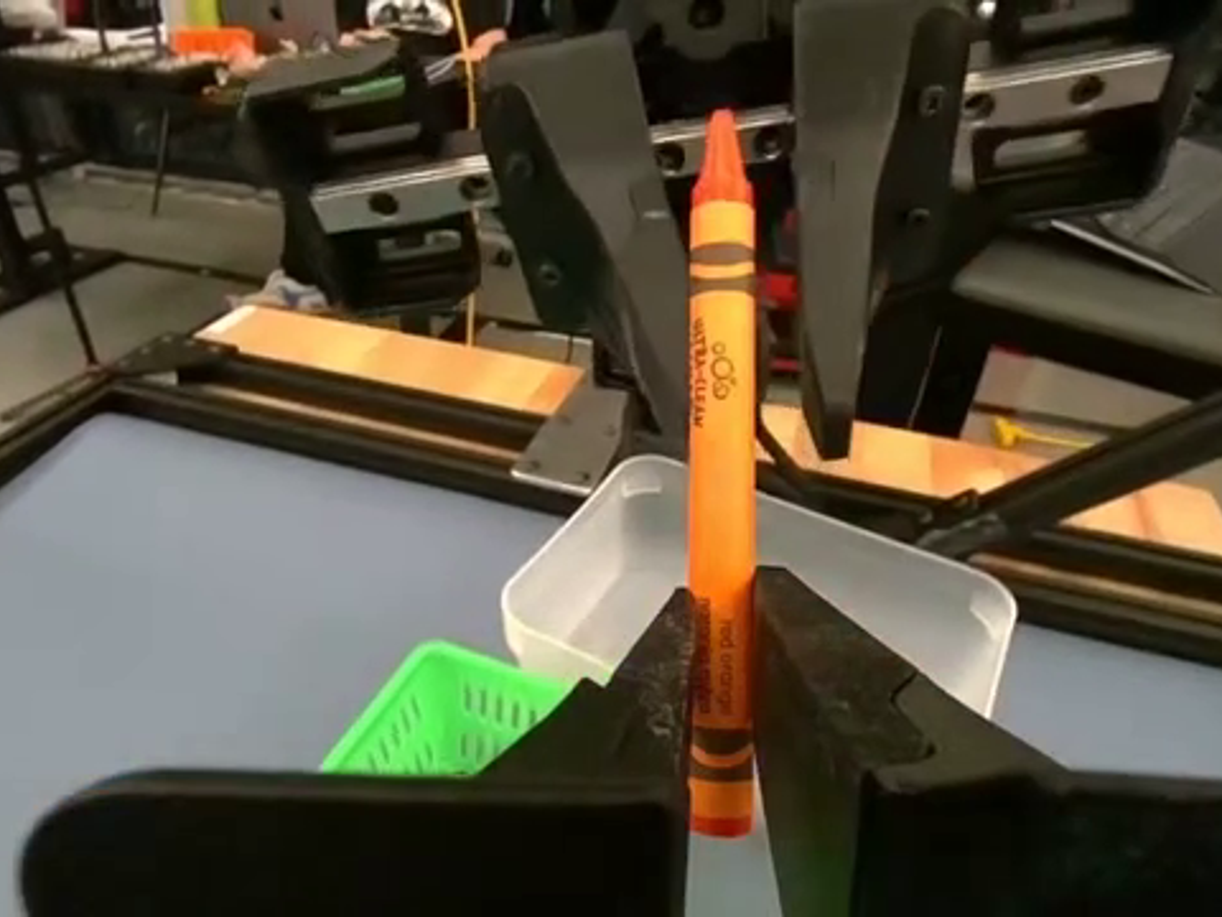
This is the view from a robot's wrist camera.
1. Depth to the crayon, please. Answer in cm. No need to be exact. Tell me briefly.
Measured from the camera, the crayon is 10 cm away.
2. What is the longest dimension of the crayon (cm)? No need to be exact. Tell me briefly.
The true length of the crayon, not its pixel size, is 9 cm.
